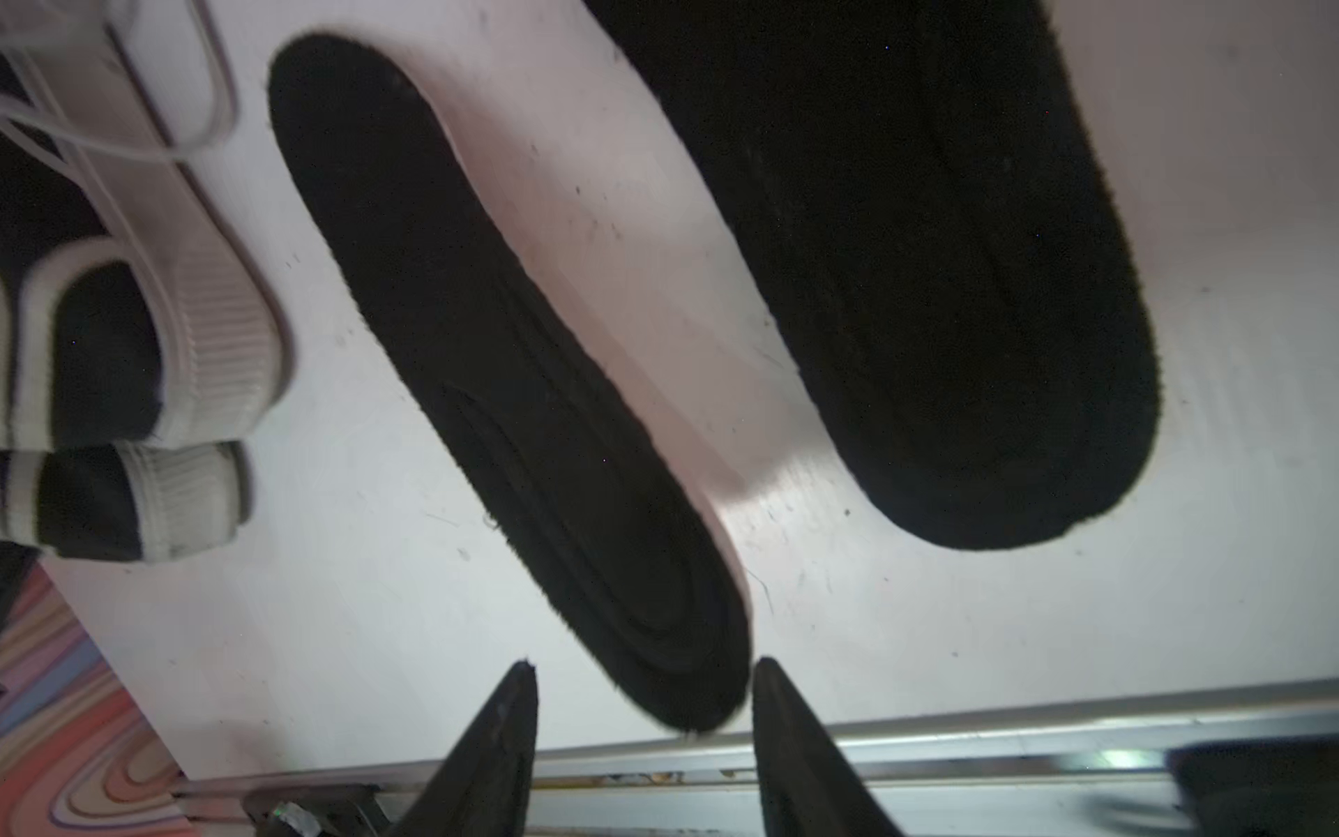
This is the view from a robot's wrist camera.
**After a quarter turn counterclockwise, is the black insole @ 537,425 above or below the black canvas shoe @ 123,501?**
above

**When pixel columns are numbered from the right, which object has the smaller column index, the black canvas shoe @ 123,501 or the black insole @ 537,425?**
the black insole

